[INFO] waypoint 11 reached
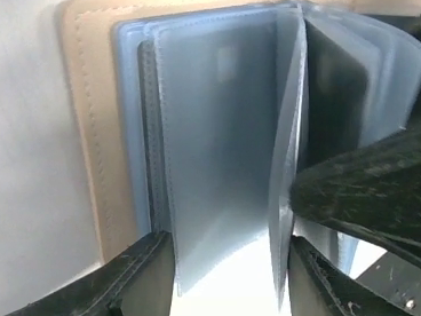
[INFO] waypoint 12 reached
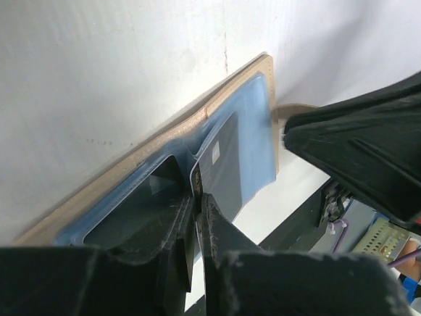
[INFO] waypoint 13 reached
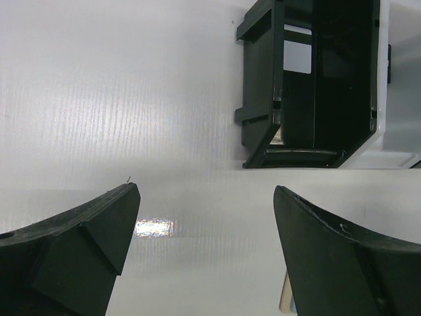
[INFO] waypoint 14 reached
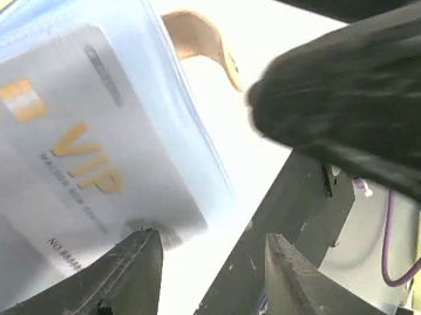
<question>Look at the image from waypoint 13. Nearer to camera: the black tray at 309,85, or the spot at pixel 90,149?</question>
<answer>The closer one is the spot at pixel 90,149.</answer>
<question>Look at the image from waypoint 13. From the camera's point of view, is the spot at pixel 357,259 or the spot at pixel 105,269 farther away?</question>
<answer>The spot at pixel 105,269 is further.</answer>
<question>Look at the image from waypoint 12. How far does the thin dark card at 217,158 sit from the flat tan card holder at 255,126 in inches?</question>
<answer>roughly 1.5 inches</answer>
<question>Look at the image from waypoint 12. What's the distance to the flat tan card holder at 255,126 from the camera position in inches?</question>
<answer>Roughly 7.2 inches from the viewpoint.</answer>
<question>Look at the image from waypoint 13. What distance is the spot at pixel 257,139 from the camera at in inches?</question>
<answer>9.5 inches or so.</answer>
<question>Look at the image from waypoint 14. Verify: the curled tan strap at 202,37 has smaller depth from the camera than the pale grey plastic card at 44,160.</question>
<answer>no</answer>
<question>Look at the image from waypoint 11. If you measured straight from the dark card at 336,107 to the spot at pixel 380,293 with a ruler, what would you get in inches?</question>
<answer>Around 8.6 inches.</answer>
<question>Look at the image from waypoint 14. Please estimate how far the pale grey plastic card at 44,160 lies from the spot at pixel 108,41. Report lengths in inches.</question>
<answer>Best guess: 1.6 inches.</answer>
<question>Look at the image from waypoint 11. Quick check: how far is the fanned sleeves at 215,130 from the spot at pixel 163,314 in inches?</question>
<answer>Approximately 2.5 inches.</answer>
